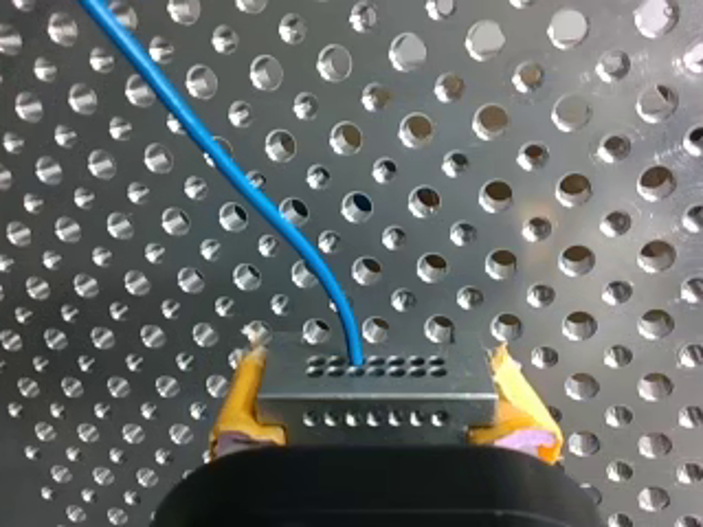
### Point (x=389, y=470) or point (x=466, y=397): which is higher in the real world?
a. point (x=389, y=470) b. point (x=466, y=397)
a

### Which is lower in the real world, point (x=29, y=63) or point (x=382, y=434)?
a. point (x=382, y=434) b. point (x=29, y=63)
b

